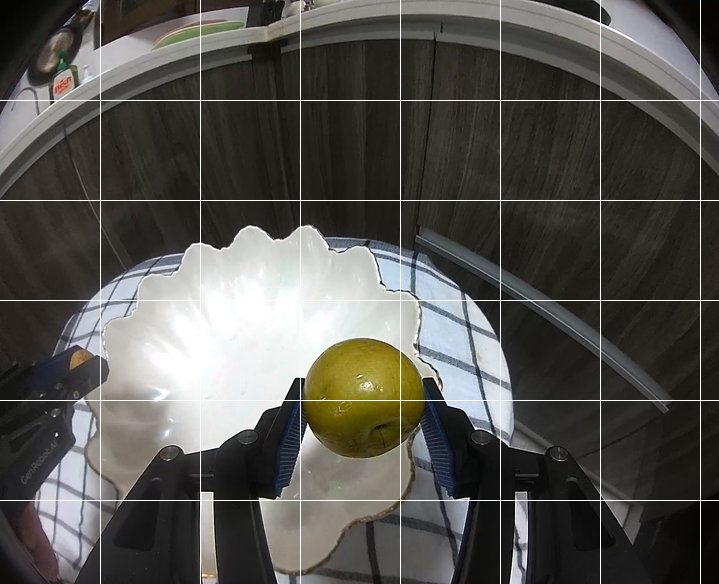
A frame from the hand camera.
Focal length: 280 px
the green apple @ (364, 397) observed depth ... 84mm
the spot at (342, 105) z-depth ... 378mm
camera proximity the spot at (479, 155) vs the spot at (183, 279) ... the spot at (183, 279)
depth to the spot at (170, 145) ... 358mm
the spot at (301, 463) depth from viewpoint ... 175mm
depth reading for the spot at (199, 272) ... 242mm
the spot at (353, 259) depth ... 225mm
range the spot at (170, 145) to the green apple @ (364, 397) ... 568mm
